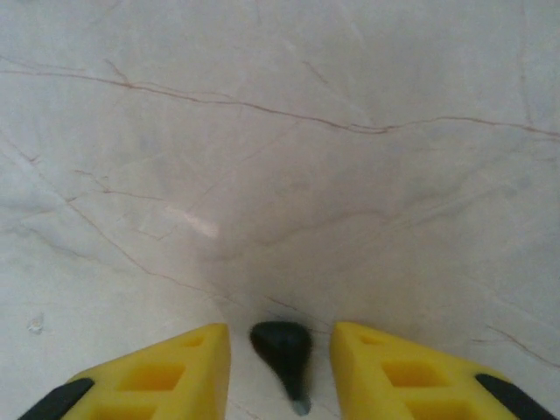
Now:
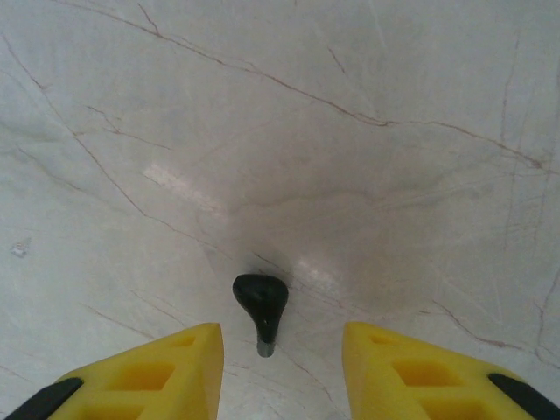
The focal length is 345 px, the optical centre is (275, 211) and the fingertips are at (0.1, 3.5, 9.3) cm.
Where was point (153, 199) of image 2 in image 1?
[153, 255]
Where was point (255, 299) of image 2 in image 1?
[275, 348]
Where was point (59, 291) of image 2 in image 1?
[79, 364]
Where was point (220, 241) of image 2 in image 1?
[230, 290]
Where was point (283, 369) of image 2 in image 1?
out of view
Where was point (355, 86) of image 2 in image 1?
[341, 95]
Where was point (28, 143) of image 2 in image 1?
[27, 217]
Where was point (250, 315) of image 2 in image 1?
[274, 370]
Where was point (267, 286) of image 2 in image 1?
[285, 332]
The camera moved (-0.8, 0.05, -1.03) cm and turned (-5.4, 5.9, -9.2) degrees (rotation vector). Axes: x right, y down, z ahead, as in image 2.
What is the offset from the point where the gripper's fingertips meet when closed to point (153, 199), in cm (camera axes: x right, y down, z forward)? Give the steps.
In image 1: (153, 255)
Lens distortion: small
Corrected for the turn = (153, 255) rotated by (5.4, -5.9, 9.2) degrees = (109, 200)
Parallax in x = 109 − 153 = -44 px
Pixels from centre = 109 − 275 = -166 px
Depth = (focal length × move right − pixels from centre × move ahead) ÷ parallax = (345 × (-0.8) − (-166) × (-1.03)) ÷ (-44) = (-276 − 170.98) ÷ (-44) = -446.98 ÷ (-44) = 10.2 cm
Right of the camera = (x − centre x) × depth ÷ focal length = (153 − 275) × 10.2 ÷ 345 = -3.6 cm
Down from the camera = (y − centre y) × depth ÷ focal length = (199 − 211) × 10.2 ÷ 345 = -0.4 cm
From the fingertips = (right, down, depth) − fingertips = (-3.6, -0.4, 10.2) − (0.1, 3.5, 9.3) = (-3.7, -3.9, 0.9) cm
Between the fingers? no
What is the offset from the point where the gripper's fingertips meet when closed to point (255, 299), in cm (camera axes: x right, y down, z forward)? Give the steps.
In image 1: (275, 348)
Lens distortion: small
Corrected for the turn = (275, 348) rotated by (5.4, -5.9, 9.2) degrees = (221, 308)
Parallax in x = 221 − 255 = -34 px
Pixels from centre = 221 − 275 = -54 px
Depth = (focal length × move right − pixels from centre × move ahead) ÷ parallax = (345 × (-0.8) − (-54) × (-1.03)) ÷ (-34) = (-276 − 55.62) ÷ (-34) = -331.62 ÷ (-34) = 9.8 cm
Right of the camera = (x − centre x) × depth ÷ focal length = (255 − 275) × 9.8 ÷ 345 = -0.6 cm
Down from the camera = (y − centre y) × depth ÷ focal length = (299 − 211) × 9.8 ÷ 345 = 2.5 cm
From the fingertips = (right, down, depth) − fingertips = (-0.6, 2.5, 9.8) − (0.1, 3.5, 9.3) = (-0.7, -1.0, 0.5) cm
Between the fingers? maybe
